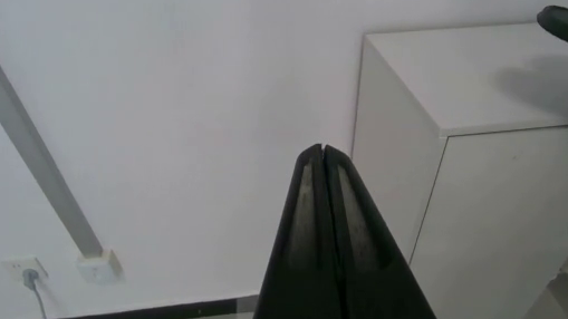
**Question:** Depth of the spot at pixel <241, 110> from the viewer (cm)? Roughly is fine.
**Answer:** The spot at pixel <241, 110> sits 58 cm from the camera.

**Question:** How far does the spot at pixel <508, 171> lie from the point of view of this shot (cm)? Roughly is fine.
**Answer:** The distance from the camera to the spot at pixel <508, 171> is 34 cm.

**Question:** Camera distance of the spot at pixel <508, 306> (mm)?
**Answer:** From where the picture was taken, the spot at pixel <508, 306> is about 538 mm away.

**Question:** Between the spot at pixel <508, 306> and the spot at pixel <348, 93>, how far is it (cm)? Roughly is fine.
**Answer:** The Euclidean distance from the spot at pixel <348, 93> to the spot at pixel <508, 306> measures 41 cm.

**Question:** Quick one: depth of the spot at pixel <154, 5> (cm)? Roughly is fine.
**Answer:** The spot at pixel <154, 5> has a depth from the camera of 48 cm.

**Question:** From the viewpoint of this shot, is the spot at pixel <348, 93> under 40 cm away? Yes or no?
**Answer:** No

